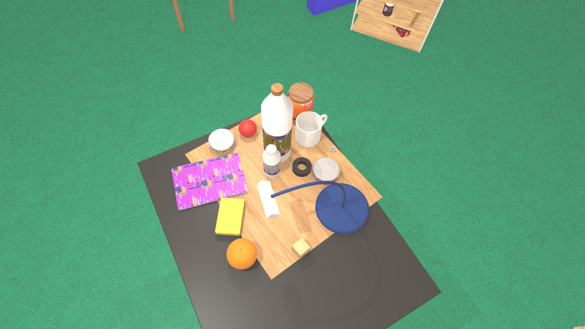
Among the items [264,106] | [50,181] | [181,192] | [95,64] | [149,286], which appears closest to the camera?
[264,106]

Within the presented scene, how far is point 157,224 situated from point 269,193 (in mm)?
1242

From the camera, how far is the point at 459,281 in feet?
5.79

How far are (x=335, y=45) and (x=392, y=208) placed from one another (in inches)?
51.00

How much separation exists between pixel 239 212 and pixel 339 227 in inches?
11.60

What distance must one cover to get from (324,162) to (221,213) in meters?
0.35

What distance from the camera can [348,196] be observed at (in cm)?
106.8

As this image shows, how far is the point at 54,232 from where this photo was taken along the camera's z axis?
1.81 m

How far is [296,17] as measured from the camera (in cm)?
269.0

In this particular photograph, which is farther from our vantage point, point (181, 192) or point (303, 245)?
point (181, 192)

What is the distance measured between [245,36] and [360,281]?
2112 mm

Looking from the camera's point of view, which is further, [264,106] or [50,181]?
[50,181]

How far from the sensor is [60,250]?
1.77 metres

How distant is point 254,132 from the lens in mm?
1153

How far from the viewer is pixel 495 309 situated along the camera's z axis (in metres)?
1.71

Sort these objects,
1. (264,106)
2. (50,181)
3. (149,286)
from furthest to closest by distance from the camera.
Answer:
1. (50,181)
2. (149,286)
3. (264,106)

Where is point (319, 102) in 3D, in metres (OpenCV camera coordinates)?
(0.177, -0.404, 2.294)

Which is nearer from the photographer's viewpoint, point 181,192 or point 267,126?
point 267,126

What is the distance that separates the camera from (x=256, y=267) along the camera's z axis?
97.3 cm

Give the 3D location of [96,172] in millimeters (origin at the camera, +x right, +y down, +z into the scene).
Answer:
(-1111, 43, 1992)

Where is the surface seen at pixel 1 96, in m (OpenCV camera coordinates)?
(-1.848, -0.434, 2.227)

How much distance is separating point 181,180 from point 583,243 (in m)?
2.10

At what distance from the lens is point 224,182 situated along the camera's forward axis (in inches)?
42.75
